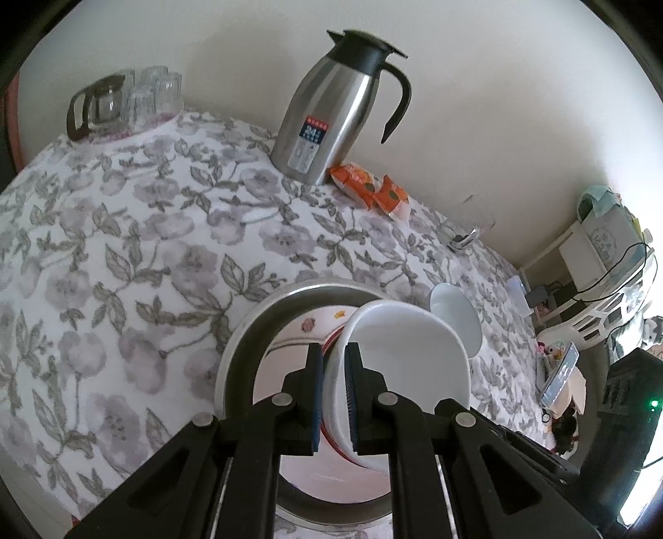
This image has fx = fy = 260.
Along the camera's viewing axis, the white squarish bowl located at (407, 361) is 178 mm out.
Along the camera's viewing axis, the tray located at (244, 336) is 183 mm out.
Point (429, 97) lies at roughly 388 mm from the camera.
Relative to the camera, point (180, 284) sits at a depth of 239 mm.
